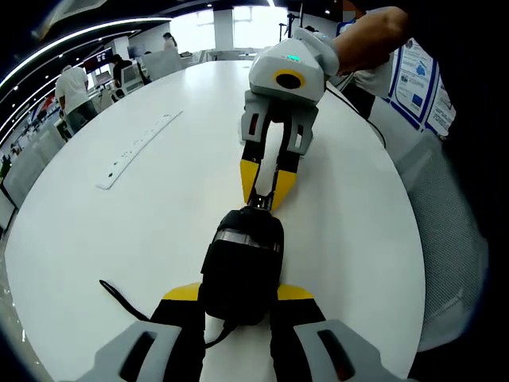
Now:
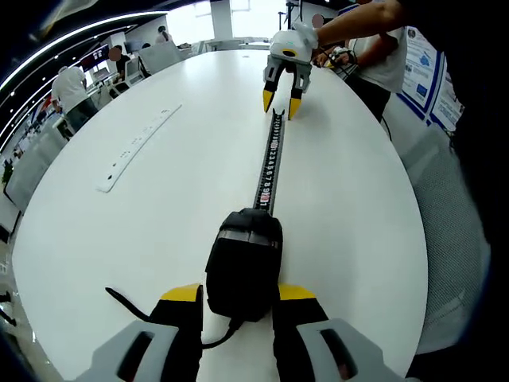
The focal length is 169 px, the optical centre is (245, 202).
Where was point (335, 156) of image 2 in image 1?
[330, 163]
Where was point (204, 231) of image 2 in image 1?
[203, 232]
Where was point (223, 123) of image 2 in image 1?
[222, 130]
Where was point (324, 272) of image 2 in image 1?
[321, 272]
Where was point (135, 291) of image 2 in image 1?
[130, 289]
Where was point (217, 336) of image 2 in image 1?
[213, 336]
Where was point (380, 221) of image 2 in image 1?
[374, 225]
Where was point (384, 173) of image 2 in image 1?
[378, 180]
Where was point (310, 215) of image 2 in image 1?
[306, 217]
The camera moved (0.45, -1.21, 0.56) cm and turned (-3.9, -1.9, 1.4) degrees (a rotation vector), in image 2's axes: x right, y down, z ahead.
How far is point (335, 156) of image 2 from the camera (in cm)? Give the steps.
Match in image 1: (330, 163)
Lens distortion: too large to triangulate
Depth by eye: about 25.5 cm
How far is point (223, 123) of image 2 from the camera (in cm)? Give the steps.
Match in image 1: (222, 130)
Lens distortion: too large to triangulate
Depth by eye: about 30.9 cm
